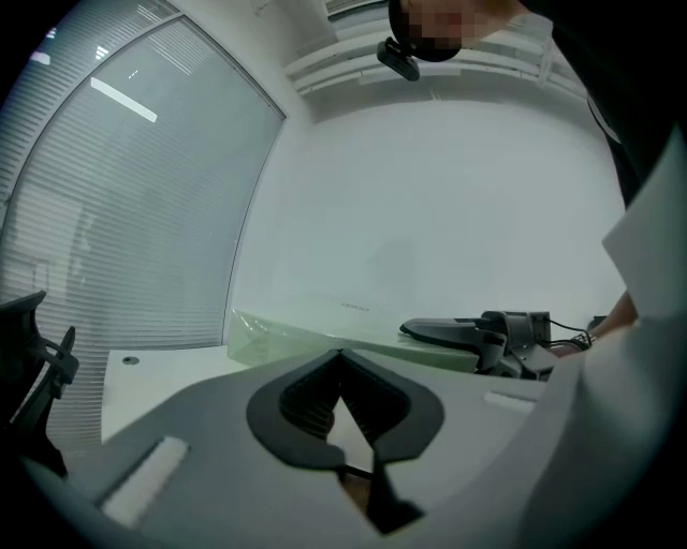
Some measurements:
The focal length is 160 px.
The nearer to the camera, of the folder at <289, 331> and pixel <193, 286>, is the folder at <289, 331>.
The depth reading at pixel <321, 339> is 128 mm.
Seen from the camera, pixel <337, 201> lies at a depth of 955 mm.
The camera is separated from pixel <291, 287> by 982 mm.
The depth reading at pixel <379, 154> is 900 mm.
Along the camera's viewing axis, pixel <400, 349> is 119 mm out.
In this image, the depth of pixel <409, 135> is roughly 840 mm.
